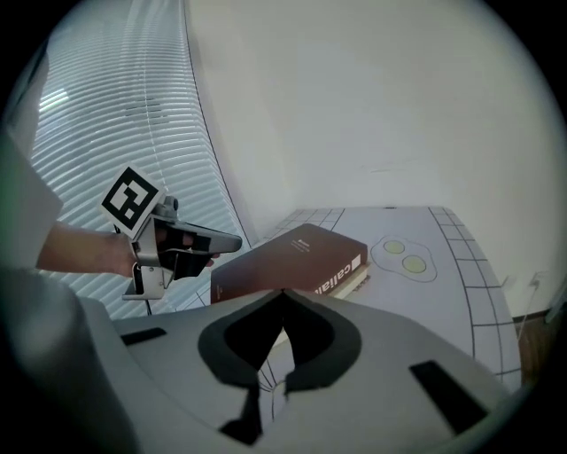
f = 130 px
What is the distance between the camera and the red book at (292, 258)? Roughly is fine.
About 0.22 meters.

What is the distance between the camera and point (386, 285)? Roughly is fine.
About 0.18 meters.

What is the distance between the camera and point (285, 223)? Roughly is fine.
About 0.54 meters.

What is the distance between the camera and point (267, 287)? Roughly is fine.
About 0.17 meters.

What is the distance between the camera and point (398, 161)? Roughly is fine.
About 0.32 meters.

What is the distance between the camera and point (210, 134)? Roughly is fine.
About 0.32 meters.

